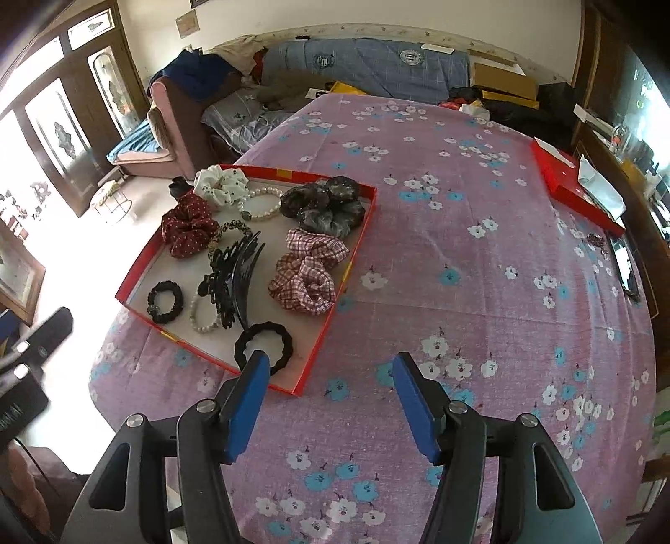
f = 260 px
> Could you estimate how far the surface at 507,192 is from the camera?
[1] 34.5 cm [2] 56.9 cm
1
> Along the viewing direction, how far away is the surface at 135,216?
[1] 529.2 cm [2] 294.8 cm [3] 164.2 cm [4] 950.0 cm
3
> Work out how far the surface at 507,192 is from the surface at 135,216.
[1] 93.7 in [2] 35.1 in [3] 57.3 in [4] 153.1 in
1
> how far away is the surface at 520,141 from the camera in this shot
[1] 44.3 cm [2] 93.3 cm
1
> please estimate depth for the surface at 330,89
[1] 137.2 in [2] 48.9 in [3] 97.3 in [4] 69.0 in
2
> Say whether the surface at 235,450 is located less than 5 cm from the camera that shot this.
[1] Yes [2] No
2
